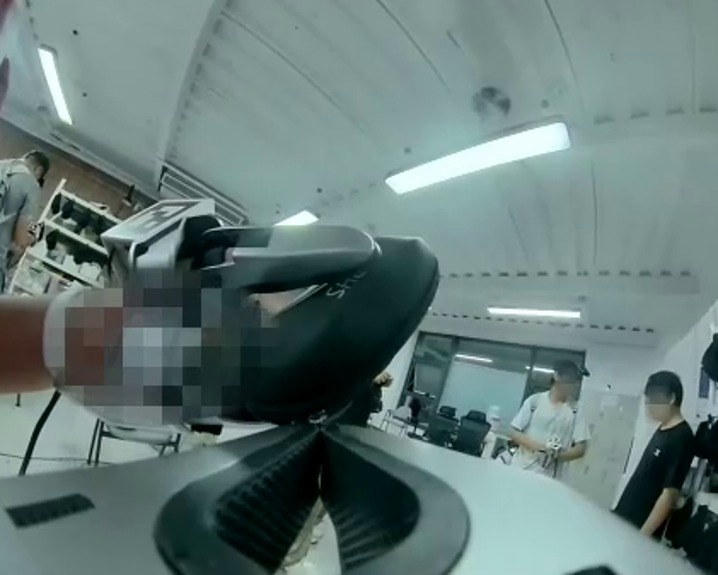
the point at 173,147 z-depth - 8.2ft.
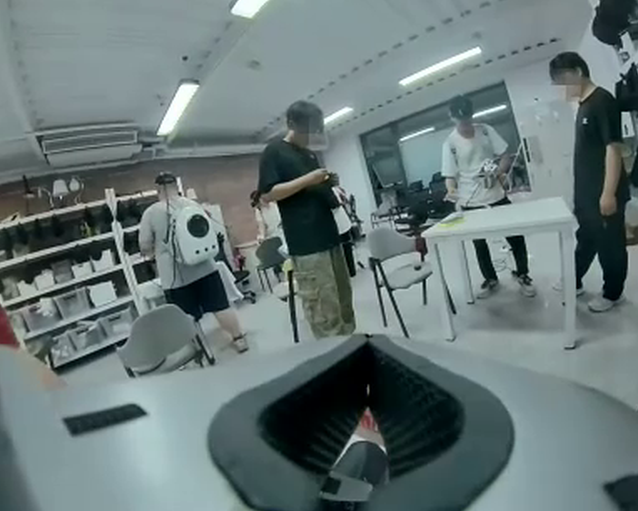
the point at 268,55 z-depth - 7.8ft.
